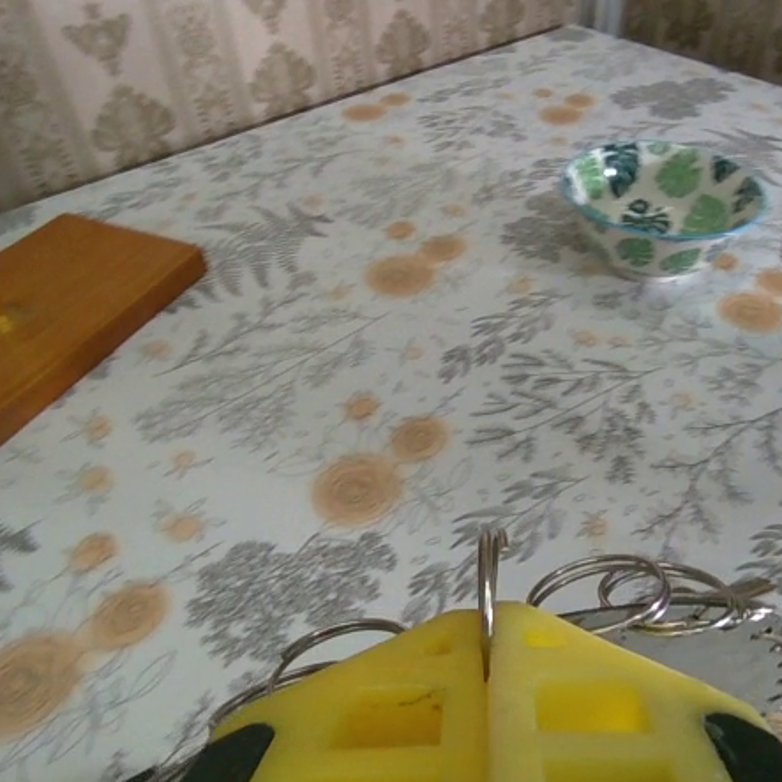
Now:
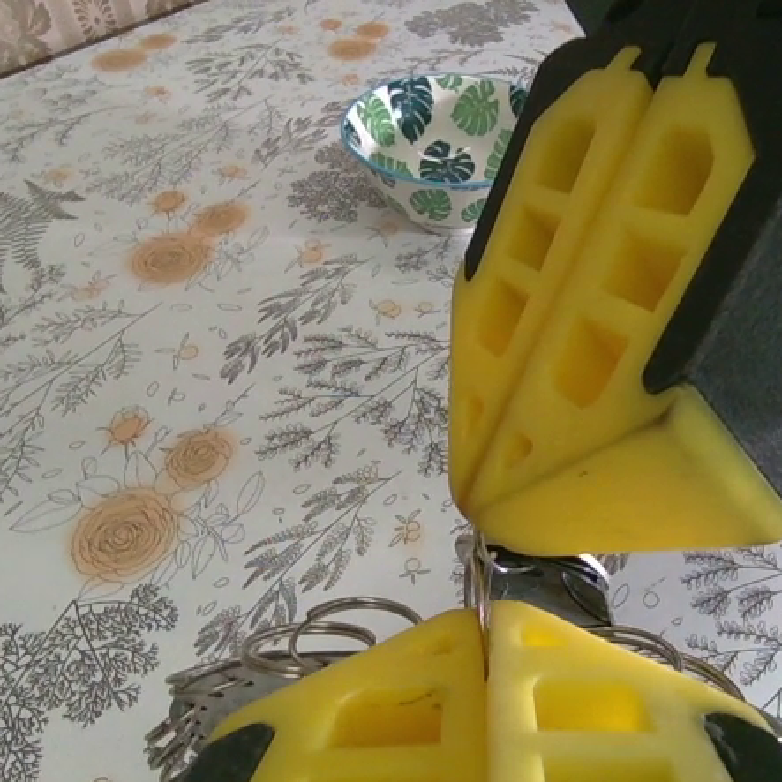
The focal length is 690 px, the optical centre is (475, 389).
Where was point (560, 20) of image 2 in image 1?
[756, 100]
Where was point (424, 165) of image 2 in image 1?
[625, 218]
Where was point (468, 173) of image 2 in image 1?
[664, 230]
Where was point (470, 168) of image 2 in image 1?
[666, 226]
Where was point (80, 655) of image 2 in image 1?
[319, 577]
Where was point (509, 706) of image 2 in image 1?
on the gripper
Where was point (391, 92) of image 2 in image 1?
[605, 153]
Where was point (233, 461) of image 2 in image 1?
[447, 446]
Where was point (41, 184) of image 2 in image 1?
[299, 207]
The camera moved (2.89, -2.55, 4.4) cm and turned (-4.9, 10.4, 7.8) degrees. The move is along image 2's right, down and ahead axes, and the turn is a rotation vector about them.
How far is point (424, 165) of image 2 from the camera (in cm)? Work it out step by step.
In image 1: (625, 218)
Lens distortion: small
Corrected for the turn = (625, 218) rotated by (4.9, -10.4, -7.8) degrees = (471, 147)
Parallax in x = 471 - 424 = 47 px
Pixels from centre = 471 - 475 = -4 px
Depth = (focal length · move right - pixels from centre · move ahead) / parallax = (690 · 2.89 - (-4) · 4.4) / 47 = (1994.1 - (-17.6)) / 47 = 2011.7 / 47 = 42.8 cm
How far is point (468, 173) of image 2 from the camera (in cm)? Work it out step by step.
In image 1: (664, 230)
Lens distortion: small
Corrected for the turn = (664, 230) rotated by (4.9, -10.4, -7.8) degrees = (511, 156)
Parallax in x = 511 - 468 = 43 px
Pixels from centre = 511 - 475 = 36 px
Depth = (focal length · move right - pixels from centre · move ahead) / parallax = (690 · 2.89 - 36 · 4.4) / 43 = (1994.1 - 158.4) / 43 = 1835.7 / 43 = 42.7 cm
